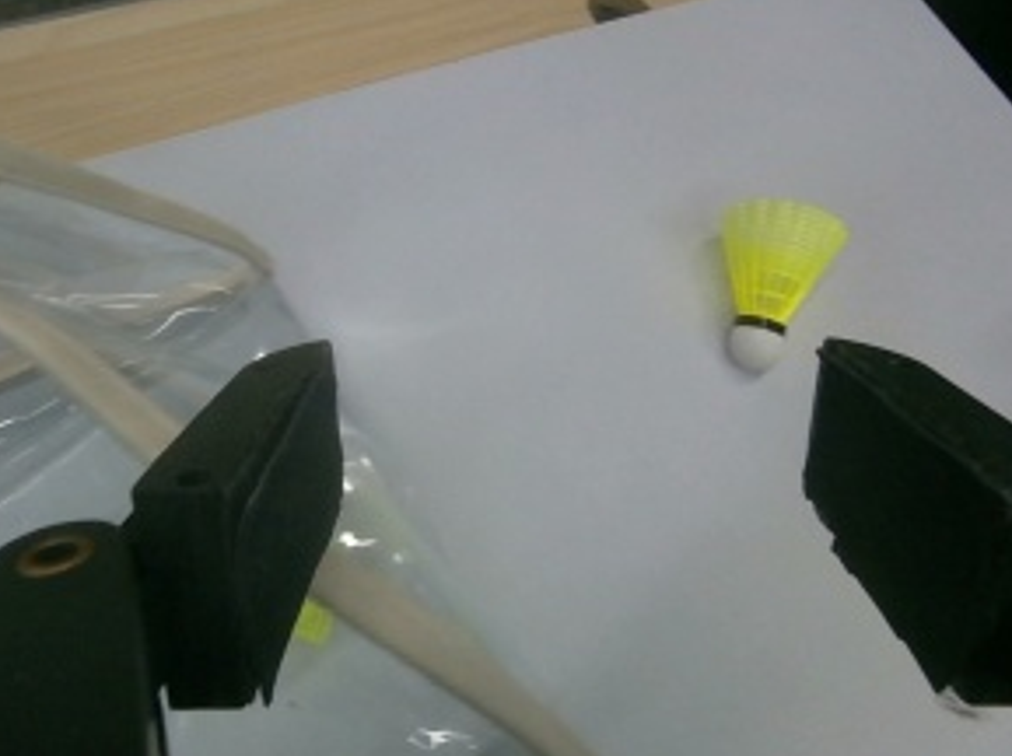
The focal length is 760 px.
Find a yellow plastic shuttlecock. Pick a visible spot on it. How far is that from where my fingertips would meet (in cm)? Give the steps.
Where the fingertips would meet: at (570, 390), depth ~ 11.2 cm
Yellow plastic shuttlecock: at (782, 232), depth ~ 37.5 cm
Ahead = object depth - fingertip depth = 37.5 - 11.2 = 26.3 cm
Right of the fingertips ~ 13.0 cm
Down from the fingertips ~ -6.2 cm
Distance = sqrt(ahead**2 + right**2 + down**2) = sqrt(26.3**2 + 13.0**2 + (-6.2)**2) = 30.0 cm
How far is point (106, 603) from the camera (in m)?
0.058
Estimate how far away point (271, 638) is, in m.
0.074
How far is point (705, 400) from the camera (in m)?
0.380
